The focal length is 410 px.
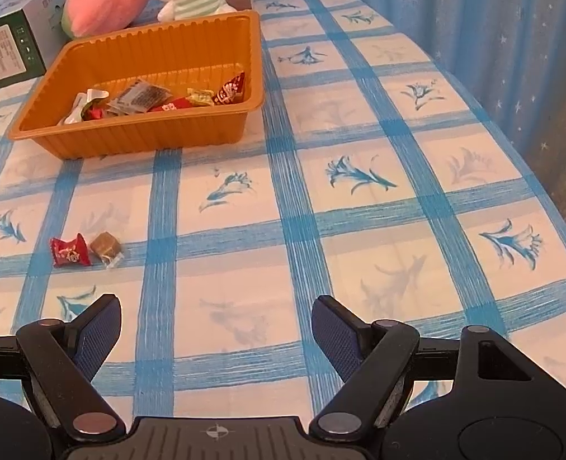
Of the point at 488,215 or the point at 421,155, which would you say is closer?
the point at 488,215

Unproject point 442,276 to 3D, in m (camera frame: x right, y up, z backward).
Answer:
(0.123, -0.036, -0.306)

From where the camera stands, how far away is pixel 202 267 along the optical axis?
33.0cm

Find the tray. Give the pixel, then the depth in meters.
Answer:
(140,143), 0.415 meters

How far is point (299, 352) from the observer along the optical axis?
278mm

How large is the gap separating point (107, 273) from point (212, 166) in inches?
5.85

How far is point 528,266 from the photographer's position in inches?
11.85

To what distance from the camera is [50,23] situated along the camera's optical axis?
23.42 inches

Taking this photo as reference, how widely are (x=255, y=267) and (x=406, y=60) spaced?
0.36m

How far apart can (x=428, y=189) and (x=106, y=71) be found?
0.45 meters

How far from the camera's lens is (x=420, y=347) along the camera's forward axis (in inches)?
3.62

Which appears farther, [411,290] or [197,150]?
[197,150]

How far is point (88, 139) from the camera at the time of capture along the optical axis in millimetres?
395

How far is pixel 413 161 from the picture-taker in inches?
15.34

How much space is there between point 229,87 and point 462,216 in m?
0.28

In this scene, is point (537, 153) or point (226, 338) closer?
point (226, 338)

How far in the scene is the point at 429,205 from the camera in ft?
1.16

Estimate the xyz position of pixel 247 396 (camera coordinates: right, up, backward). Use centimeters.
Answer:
(-2.0, -10.9, -26.0)
